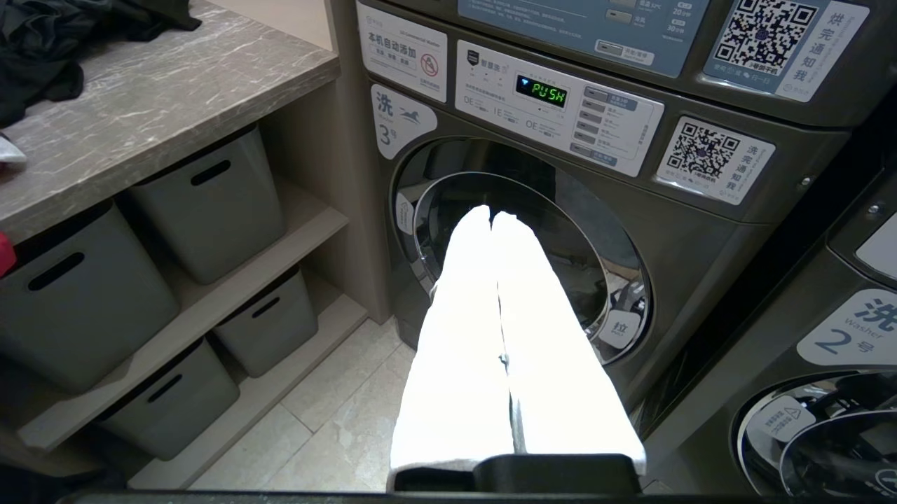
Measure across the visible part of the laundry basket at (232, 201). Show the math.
True size ≈ 23.0 cm
Opposite edges: (164, 238), (273, 181)
Size in the image = √((273 - 164)² + (238 - 181)²) = 123 px
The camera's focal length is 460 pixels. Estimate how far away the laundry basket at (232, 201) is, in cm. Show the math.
Depth = focal length × true size / size in the image = 460 × 23.0 / 123 = 86.0 cm
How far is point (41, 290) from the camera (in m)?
0.681
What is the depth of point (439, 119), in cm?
71.9
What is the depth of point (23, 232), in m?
0.554
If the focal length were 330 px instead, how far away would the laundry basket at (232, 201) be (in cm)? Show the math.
Depth = focal length × true size / size in the image = 330 × 23.0 / 123 = 61.7 cm
